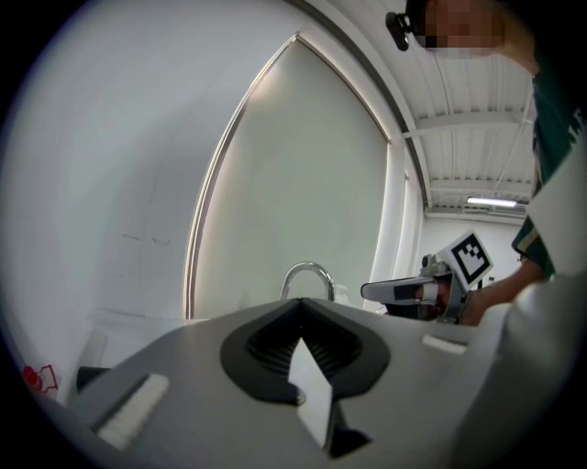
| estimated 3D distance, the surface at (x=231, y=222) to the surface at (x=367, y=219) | 959 mm. |
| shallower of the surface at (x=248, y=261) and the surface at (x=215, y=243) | The surface at (x=215, y=243). |
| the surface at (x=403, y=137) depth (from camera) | 1181 mm. |
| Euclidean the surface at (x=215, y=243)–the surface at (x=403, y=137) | 2072 mm. |
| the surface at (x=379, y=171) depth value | 1118 mm. |
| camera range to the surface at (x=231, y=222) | 450 mm. |
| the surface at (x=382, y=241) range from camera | 1159 mm. |
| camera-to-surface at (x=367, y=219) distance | 1000 mm. |
